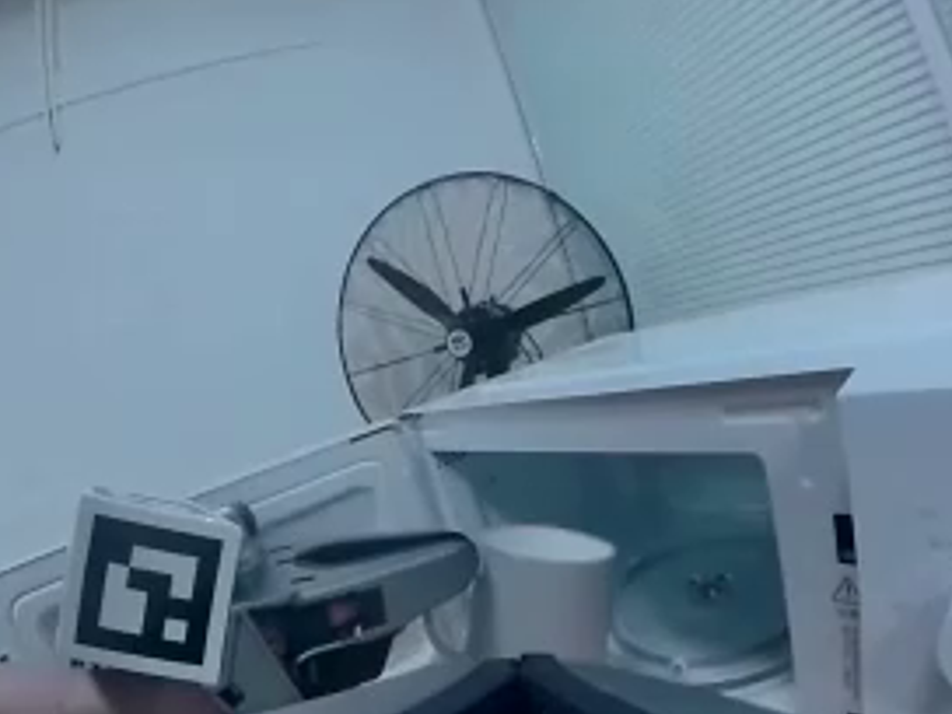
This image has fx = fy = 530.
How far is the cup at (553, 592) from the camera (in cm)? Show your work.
Physical size ≈ 7.2 cm
Edge pixels: (477, 590), (610, 595)
Size in the image = sqrt((610 - 477)^2 + (595 - 590)^2) = 133 px
Distance from the camera = focal length * physical size / size in the image = 530 * 7.2 / 133 = 28.7 cm
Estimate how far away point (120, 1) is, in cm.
124.6
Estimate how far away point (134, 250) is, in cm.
130.9
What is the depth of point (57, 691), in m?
0.16
